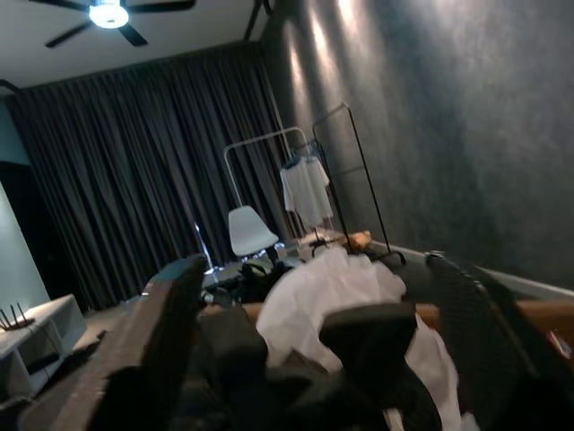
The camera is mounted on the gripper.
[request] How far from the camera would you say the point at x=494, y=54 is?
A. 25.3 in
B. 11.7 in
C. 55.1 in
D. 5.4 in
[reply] C.
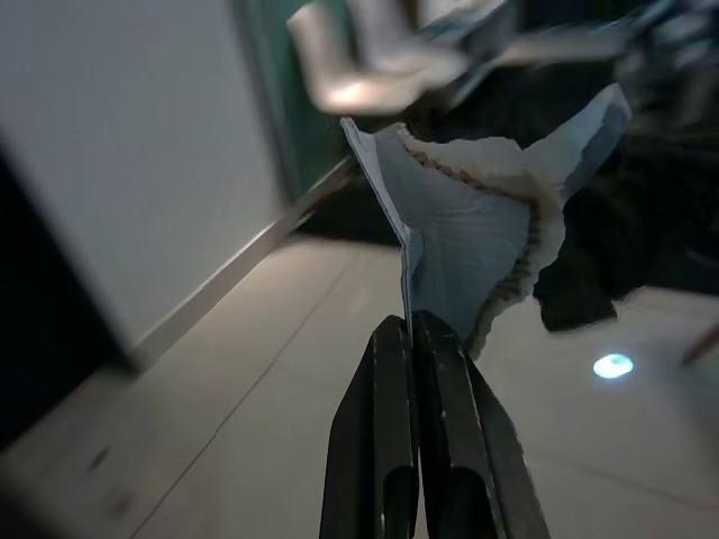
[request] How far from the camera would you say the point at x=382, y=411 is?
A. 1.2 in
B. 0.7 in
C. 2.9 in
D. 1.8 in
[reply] C.
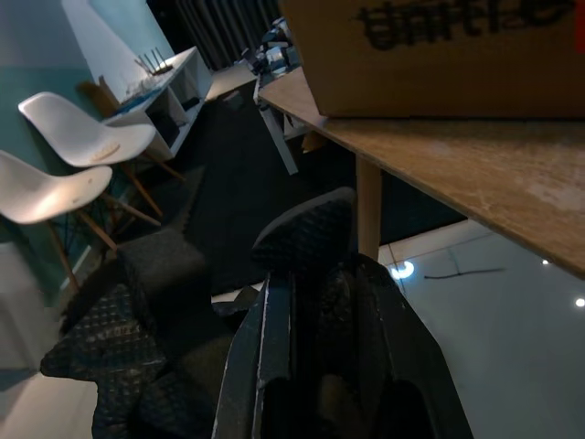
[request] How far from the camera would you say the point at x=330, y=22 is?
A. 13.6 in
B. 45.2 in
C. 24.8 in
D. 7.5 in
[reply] A.
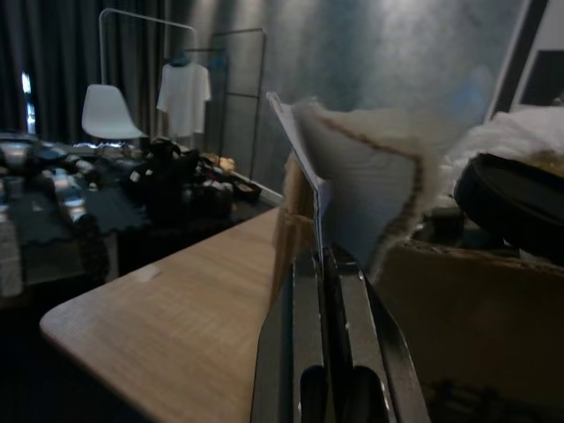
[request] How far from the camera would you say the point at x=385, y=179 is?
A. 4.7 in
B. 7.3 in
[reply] A.
